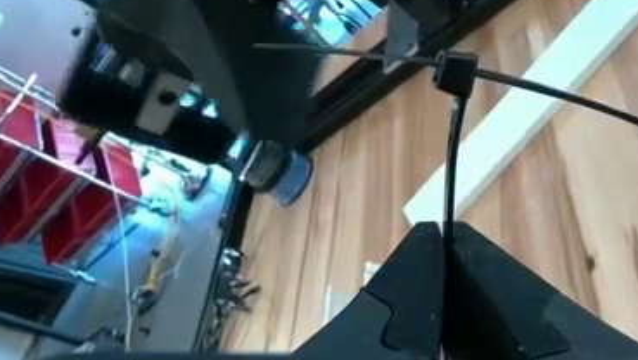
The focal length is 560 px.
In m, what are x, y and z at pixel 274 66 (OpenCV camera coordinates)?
(-0.014, -0.036, 0.181)

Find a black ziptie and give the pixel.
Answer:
(452,165)

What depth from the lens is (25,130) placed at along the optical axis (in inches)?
144.04

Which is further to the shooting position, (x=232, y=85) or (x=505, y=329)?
(x=232, y=85)

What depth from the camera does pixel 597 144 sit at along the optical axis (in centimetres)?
35.9

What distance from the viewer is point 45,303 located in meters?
4.01

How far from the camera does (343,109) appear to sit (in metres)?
0.68

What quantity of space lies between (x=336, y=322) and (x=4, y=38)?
12.649 feet

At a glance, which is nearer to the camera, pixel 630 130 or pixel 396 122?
pixel 630 130

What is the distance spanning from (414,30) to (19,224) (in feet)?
13.01

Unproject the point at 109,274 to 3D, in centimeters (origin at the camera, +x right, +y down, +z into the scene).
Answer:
(-141.3, 64.0, 408.8)

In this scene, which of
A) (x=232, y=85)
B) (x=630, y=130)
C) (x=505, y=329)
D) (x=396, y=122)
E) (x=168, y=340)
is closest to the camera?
(x=505, y=329)

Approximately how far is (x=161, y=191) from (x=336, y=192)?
377.9 centimetres

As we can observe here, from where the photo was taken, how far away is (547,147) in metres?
0.40

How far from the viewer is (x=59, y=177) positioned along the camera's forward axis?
3871mm

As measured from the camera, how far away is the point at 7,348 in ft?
12.79

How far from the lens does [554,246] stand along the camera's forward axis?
349 millimetres

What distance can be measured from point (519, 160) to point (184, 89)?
0.28 metres
